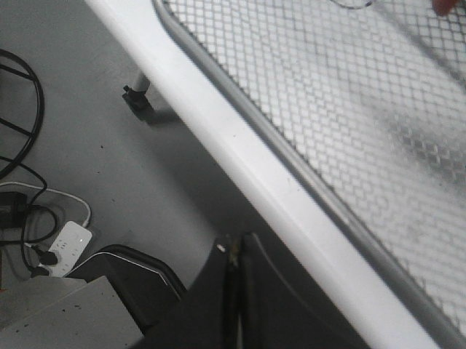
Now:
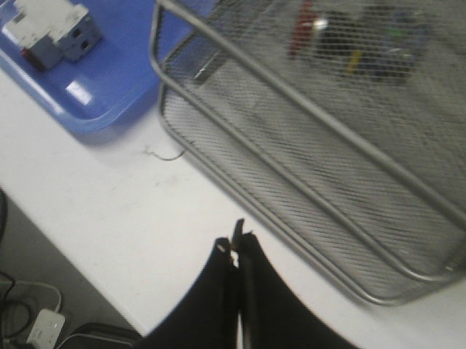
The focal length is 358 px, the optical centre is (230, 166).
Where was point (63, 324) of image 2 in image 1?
[89, 240]
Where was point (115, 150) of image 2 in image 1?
out of view
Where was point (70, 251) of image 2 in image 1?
[200, 106]
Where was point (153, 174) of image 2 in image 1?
[331, 23]
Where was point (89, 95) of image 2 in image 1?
out of view
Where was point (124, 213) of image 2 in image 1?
[285, 69]
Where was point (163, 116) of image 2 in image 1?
out of view
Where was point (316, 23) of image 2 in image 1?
out of view
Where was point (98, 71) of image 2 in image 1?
out of view
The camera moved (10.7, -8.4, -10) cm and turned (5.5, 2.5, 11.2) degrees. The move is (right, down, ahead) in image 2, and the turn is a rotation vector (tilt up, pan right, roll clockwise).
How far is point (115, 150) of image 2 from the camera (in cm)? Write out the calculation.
Same point in image 1: out of view, so can't triangulate
Depth ≈ 34.2 cm
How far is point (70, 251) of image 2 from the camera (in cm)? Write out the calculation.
Same point in image 1: (200, 106)
Lens distortion: small
Corrected for the turn = (200, 106) rotated by (-5.5, -2.5, -11.2) degrees = (177, 149)
Disparity in x = 177 - 70 = 107 px
Pixels from centre = 177 - 230 = -53 px
Depth = (focal length · move right - pixels from centre · move ahead) / disparity = (358 · 10.7 - (-53) · (-10)) / 107 = (3830.6 - 530) / 107 = 3300.6 / 107 = 30.8 cm
